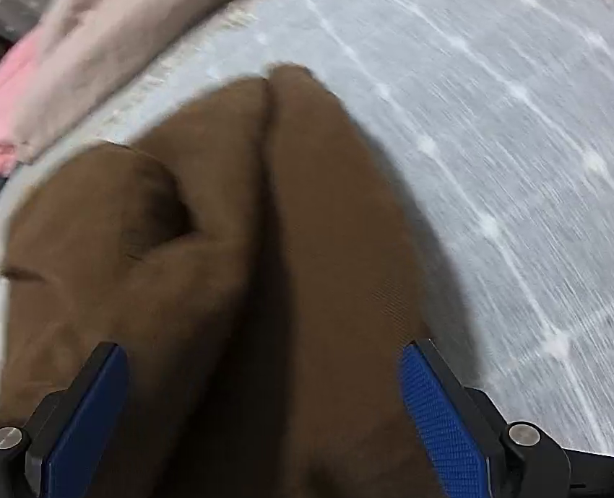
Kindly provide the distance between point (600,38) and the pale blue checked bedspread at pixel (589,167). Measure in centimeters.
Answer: 11.5 cm.
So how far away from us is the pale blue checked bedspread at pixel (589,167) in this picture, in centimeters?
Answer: 21.5 cm.
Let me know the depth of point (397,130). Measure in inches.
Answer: 12.2 in.
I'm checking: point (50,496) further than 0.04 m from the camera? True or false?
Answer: True.
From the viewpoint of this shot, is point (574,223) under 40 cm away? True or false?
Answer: True.
